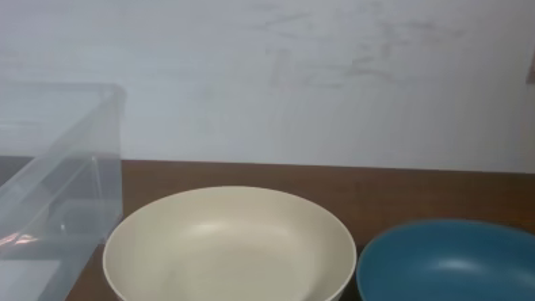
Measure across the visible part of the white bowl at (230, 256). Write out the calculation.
Actual size ≈ 19.9 cm
Opposite edges: (110, 283), (353, 240)
Size in the image = √((353 - 110)² + (283 - 240)²) = 247 px
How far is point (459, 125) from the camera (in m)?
0.597
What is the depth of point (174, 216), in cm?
43.0
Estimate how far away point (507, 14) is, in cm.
53.1
